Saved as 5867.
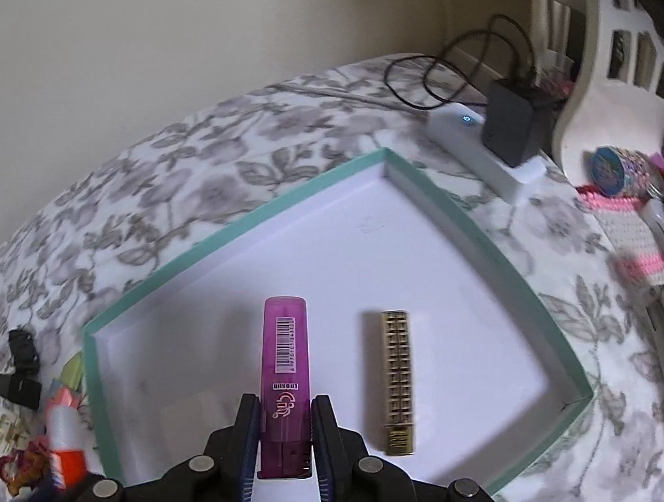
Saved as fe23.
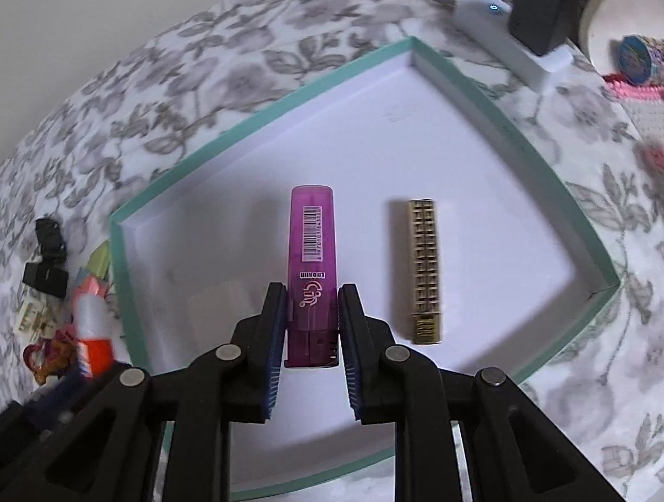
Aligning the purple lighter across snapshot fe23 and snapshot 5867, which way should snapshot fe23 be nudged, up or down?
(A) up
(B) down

(B) down

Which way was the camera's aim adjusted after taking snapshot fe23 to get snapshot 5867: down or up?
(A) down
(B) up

(B) up

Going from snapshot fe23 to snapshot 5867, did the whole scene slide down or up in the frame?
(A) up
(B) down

(B) down

